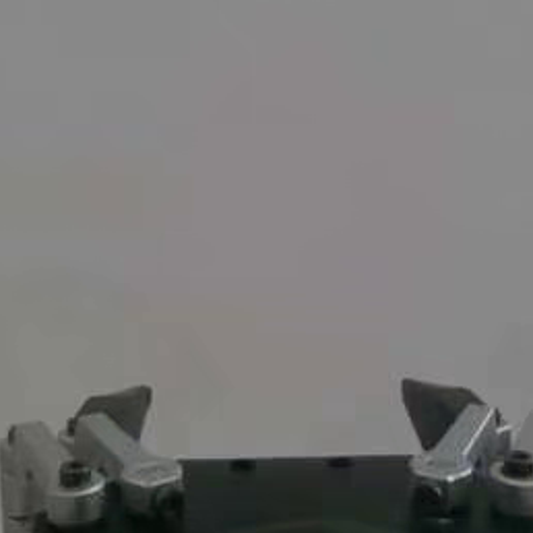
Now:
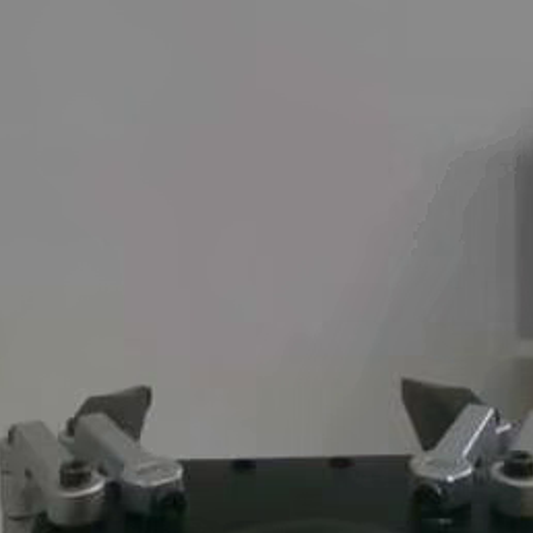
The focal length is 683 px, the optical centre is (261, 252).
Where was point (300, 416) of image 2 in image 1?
out of view
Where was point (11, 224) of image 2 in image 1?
[158, 404]
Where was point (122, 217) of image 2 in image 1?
[281, 392]
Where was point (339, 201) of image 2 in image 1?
out of view
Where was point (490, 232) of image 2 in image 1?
out of view
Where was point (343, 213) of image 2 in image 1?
out of view
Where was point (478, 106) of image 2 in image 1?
out of view
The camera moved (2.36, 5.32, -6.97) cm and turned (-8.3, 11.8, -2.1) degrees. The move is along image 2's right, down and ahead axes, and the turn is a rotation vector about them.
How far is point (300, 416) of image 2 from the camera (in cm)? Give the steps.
In image 1: out of view, so can't triangulate
Depth by eye: about 56.1 cm
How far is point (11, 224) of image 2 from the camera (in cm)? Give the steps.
In image 1: (158, 404)
Lens distortion: small
With the camera's turn undone = (158, 404) rotated by (8.3, -11.8, 2.1) degrees = (7, 301)
Shift in y = 301 - 224 = 77 px
Pixels from centre = 301 - 252 = 49 px
Depth = (focal length * move down - pixels from centre * move ahead) / shift = (683 * 5.32 - 49 * (-6.97)) / 77 = (3633.56 - (-341.53)) / 77 = 3975.09 / 77 = 51.6 cm
